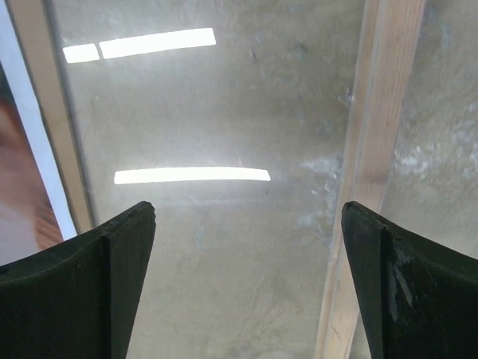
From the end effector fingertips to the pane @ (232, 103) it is 62 mm.
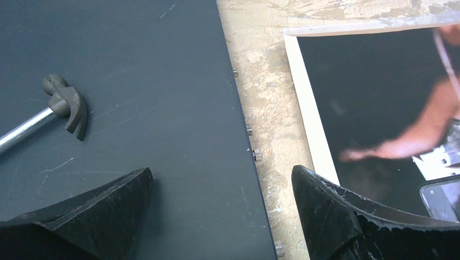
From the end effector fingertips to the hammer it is 133 mm.
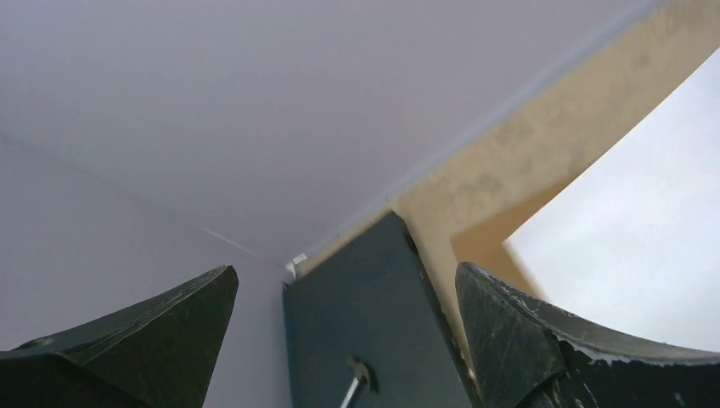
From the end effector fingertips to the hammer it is 421 mm.
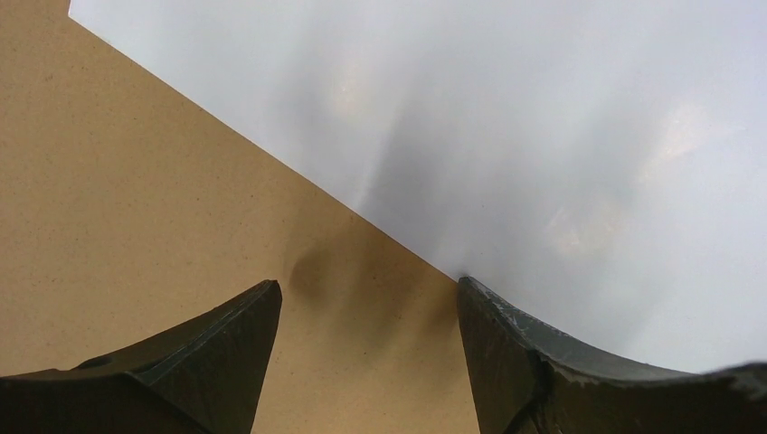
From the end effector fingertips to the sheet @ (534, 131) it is 83 mm.
